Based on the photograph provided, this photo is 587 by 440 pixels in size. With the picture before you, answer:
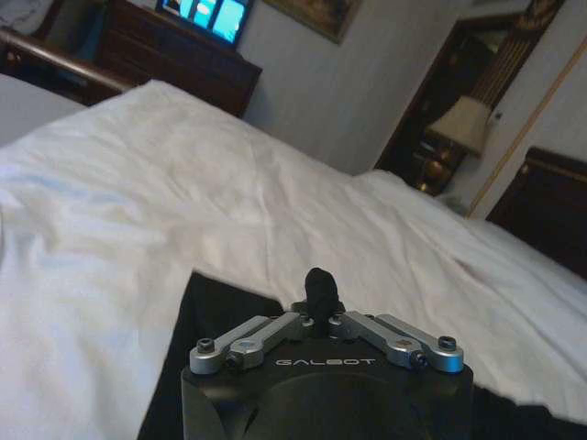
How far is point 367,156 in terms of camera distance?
12.825 feet

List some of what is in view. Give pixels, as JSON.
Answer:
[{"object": "black cloth", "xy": [215, 307]}]

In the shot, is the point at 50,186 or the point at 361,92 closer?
the point at 50,186

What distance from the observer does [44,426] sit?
0.211m

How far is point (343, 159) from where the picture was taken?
386.1 centimetres

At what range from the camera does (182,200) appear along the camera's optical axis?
22.36 inches

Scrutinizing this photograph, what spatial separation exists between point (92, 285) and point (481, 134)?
8.831ft

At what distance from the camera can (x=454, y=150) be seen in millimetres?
2625

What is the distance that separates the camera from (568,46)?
89.53 inches

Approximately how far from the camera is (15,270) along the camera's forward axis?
0.313 m

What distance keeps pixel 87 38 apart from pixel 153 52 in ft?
2.028

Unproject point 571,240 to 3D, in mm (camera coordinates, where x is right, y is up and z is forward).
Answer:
(1406, -83, 1831)

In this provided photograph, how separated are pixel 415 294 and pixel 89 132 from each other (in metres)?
0.685

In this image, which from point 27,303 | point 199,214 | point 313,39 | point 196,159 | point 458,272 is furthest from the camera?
point 313,39

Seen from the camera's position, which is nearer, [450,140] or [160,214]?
[160,214]

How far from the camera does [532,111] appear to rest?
2348 millimetres

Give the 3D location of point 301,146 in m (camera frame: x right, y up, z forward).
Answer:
(0.059, 0.798, 3.706)

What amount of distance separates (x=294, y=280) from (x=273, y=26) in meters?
3.249
